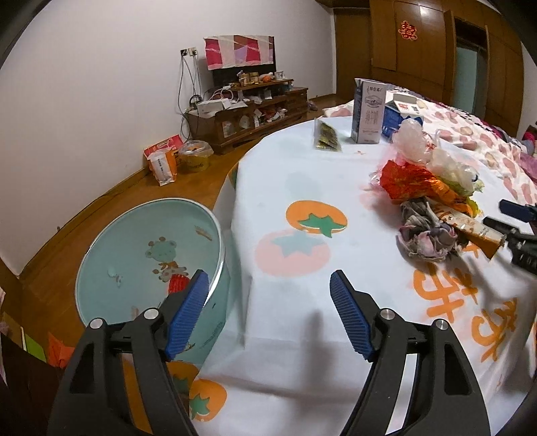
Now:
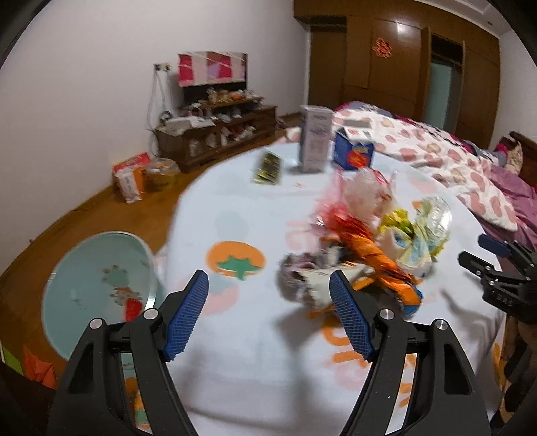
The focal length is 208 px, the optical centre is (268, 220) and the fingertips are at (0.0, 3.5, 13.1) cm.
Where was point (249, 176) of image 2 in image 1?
[311, 142]
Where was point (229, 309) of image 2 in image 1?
[322, 267]
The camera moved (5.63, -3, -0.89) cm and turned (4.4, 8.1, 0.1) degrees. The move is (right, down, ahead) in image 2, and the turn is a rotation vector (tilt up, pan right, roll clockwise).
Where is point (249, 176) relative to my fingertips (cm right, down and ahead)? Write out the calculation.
Match in image 1: (311, 142)
Lens distortion: too large to triangulate
Depth by eye ≈ 36.4 cm
Right of the camera = (x − centre x) × depth ÷ focal length = (249 − 268) × 36.4 ÷ 208 = -3.3 cm
Down from the camera = (y − centre y) × depth ÷ focal length = (176 − 220) × 36.4 ÷ 208 = -7.7 cm
From the fingertips = (right, down, depth) − fingertips = (-3.3, -7.7, 36.4) − (0.0, 3.5, 13.1) = (-3.3, -11.2, 23.3) cm
Between the fingers? no
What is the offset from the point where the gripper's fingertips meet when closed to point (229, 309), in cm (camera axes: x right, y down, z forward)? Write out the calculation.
Match in image 1: (322, 267)
Lens distortion: too large to triangulate
Depth by eye ≈ 17.4 cm
Right of the camera ≈ -3.5 cm
Down from the camera ≈ 8.1 cm
From the fingertips = (right, down, depth) − fingertips = (-3.5, 8.1, 17.4) − (0.0, 3.5, 13.1) = (-3.5, 4.6, 4.3) cm
Between the fingers? no
